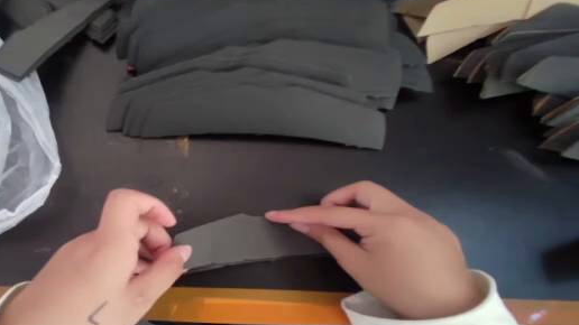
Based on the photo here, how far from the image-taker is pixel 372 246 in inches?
10.23

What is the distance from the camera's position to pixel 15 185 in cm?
24.1

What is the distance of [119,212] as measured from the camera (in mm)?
173

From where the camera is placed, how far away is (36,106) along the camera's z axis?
0.878 feet

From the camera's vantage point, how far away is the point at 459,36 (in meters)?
0.427

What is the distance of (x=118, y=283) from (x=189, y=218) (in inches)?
5.35

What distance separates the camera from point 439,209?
0.353 m

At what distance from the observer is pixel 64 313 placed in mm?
126

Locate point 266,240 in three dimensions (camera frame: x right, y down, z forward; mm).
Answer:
(-16, 79, 283)

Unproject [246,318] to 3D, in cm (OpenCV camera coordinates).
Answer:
(-2.7, 15.4, 26.2)

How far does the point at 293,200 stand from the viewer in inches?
12.60

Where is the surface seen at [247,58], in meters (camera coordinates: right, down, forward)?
(-0.035, -0.111, 0.317)

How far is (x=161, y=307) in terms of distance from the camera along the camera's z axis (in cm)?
23.8
